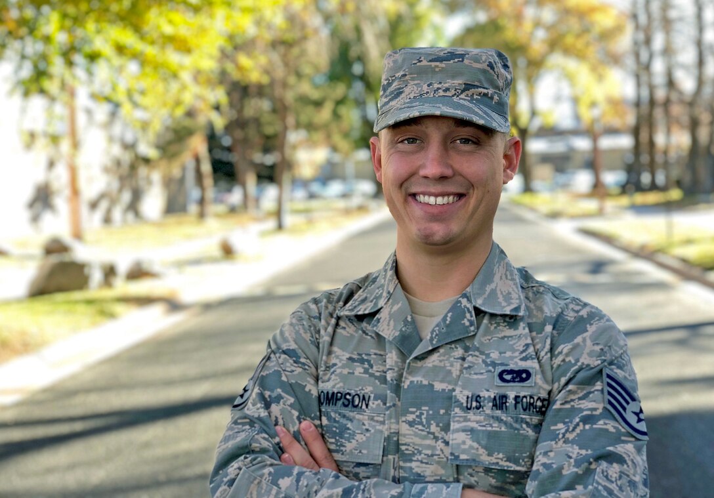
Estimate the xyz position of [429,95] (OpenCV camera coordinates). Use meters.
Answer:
(0.18, -0.37, 2.13)

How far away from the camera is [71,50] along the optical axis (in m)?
10.2

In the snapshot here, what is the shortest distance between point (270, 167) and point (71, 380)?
4880 centimetres

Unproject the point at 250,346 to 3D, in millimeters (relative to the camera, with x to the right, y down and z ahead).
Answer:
(-1125, 1032, 9312)

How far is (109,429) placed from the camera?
6.55 m

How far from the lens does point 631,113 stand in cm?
5819

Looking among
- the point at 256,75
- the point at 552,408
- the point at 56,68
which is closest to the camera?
the point at 552,408

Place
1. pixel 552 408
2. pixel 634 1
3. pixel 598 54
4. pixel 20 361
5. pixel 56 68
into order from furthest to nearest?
pixel 598 54 → pixel 634 1 → pixel 56 68 → pixel 20 361 → pixel 552 408

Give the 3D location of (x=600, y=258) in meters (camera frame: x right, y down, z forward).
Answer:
(4.86, 0.20, 17.62)

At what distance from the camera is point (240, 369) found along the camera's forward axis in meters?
8.26

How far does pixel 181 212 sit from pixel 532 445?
4463 cm

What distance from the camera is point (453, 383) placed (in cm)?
212

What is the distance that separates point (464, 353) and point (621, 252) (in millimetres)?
17828

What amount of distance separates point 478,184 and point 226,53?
23230 millimetres

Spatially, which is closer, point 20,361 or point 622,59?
point 20,361

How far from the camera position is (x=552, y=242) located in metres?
21.8

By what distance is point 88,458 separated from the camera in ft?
19.3

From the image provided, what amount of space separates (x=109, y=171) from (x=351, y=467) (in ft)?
115

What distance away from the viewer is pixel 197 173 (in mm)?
47781

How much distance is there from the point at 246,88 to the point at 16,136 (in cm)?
1643

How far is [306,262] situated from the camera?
19.3 metres

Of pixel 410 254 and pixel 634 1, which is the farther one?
pixel 634 1

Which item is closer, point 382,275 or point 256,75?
point 382,275
